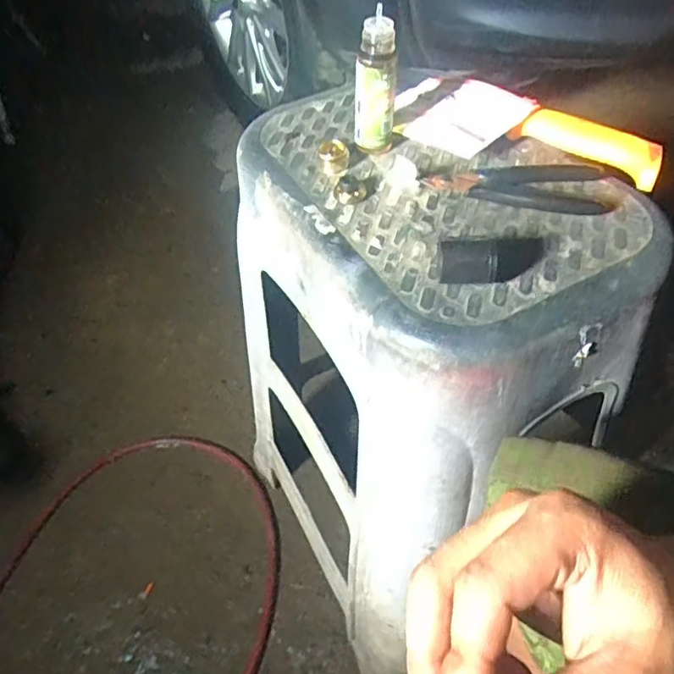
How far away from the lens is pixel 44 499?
0.941m

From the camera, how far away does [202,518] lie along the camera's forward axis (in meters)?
0.906

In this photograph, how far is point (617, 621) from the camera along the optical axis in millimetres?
196

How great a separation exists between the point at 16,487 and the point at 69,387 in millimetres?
195

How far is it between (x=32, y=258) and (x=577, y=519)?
122.4 cm

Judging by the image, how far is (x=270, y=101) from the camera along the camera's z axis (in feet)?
4.371

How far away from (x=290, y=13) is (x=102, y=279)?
64.0 centimetres

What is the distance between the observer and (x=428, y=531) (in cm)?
45.7

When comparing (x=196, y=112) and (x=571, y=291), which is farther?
(x=196, y=112)

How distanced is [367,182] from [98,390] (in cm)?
79.8

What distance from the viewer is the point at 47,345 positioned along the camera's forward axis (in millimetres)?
1109

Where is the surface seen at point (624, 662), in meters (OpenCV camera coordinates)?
(0.093, 0.105, 0.191)

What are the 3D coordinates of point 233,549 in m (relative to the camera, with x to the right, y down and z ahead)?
(-0.153, 0.314, 0.871)

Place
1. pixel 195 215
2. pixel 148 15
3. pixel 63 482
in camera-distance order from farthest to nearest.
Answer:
1. pixel 148 15
2. pixel 195 215
3. pixel 63 482

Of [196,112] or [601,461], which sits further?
[196,112]

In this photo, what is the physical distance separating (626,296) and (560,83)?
2.548ft

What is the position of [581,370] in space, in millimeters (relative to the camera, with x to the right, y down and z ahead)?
(169, 23, 408)

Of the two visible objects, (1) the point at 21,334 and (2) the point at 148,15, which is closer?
(1) the point at 21,334

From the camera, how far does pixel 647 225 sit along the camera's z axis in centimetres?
39.8

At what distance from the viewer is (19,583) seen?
85.8 centimetres

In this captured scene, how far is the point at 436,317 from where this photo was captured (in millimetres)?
359

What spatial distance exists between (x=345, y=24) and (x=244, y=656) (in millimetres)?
931

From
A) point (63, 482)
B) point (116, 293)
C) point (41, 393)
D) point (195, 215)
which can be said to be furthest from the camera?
point (195, 215)
